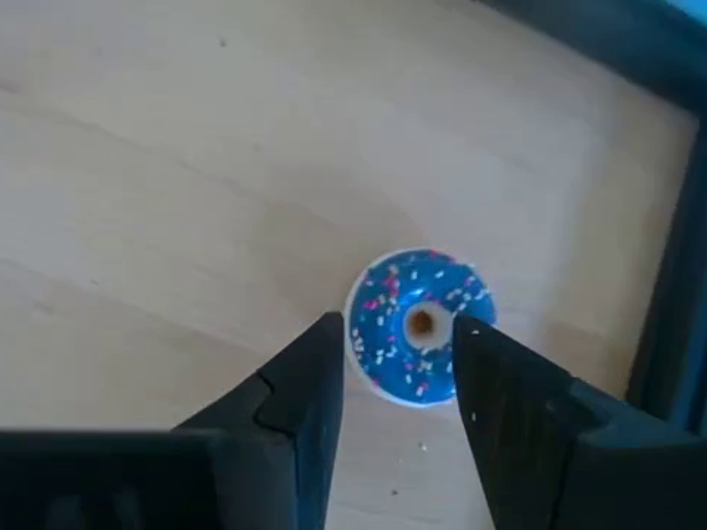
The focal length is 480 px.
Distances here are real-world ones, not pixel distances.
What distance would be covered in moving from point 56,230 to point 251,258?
0.190 ft

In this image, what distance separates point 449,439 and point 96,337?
119 millimetres

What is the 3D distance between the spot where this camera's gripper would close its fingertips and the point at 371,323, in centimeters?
2.1

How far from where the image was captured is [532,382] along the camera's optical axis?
72 mm

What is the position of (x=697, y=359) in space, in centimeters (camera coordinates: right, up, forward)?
(12.5, -3.4, 16.9)

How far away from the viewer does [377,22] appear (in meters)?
0.171

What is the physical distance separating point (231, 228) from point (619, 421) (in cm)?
12.3

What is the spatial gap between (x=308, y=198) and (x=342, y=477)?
0.305 ft

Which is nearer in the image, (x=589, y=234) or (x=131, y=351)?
(x=131, y=351)

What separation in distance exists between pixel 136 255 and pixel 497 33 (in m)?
0.154

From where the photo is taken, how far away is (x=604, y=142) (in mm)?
189

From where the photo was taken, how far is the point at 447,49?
0.578 ft

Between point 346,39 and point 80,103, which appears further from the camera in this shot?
point 346,39

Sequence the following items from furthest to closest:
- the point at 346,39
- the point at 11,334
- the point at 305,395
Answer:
the point at 346,39 > the point at 11,334 > the point at 305,395

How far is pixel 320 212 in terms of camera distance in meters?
0.161

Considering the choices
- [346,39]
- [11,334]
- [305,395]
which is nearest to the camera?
[305,395]

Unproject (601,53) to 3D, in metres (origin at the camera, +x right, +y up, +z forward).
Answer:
(0.100, 0.085, 0.188)

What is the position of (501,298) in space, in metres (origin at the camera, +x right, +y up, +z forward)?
(0.054, -0.012, 0.173)

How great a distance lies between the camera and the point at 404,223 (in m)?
0.167

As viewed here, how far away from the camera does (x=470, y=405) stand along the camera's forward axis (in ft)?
0.309

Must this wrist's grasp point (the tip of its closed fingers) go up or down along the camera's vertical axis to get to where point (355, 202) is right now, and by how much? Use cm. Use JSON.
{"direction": "up", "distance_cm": 4.0}

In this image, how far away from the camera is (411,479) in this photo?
160 millimetres

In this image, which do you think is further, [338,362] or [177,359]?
[177,359]

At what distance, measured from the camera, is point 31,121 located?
14.4 cm

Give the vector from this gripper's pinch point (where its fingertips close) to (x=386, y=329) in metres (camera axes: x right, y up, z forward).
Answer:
(-0.003, 0.001, 0.020)

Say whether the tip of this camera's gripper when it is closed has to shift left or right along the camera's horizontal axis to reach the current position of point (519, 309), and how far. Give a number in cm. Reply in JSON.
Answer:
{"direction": "right", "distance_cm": 4.9}

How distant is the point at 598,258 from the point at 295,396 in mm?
158
